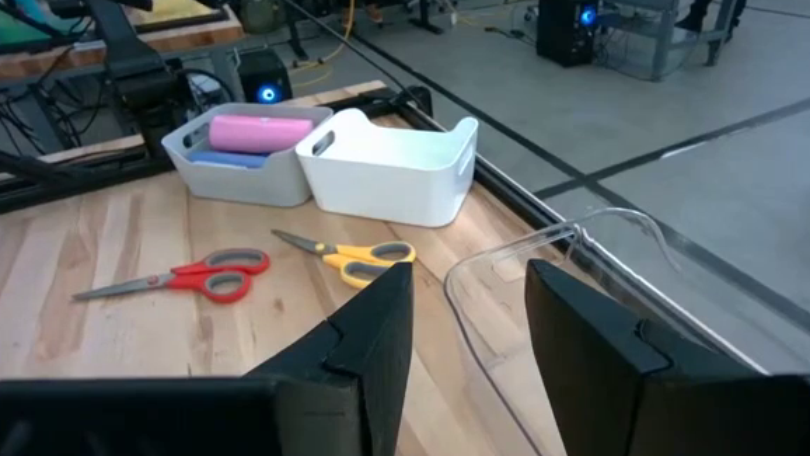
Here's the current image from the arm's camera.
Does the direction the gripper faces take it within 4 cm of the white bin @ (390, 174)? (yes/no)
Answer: no
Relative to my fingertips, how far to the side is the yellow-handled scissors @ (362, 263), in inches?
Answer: Something like 3.4 in to the left.
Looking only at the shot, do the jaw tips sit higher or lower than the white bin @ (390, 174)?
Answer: In the shot, the jaw tips appear lower than the white bin @ (390, 174).
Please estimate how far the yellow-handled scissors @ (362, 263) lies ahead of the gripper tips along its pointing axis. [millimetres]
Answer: 323 mm.
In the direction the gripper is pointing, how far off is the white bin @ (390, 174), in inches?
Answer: Something like 15.0 in.
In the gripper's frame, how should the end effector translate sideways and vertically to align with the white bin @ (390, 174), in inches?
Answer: Move the gripper 2.4 in to the left and 3.2 in down.
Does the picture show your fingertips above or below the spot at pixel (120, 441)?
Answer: In the picture, the fingertips are above the spot at pixel (120, 441).
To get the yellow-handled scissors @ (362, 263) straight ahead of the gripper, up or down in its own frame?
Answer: Go down.
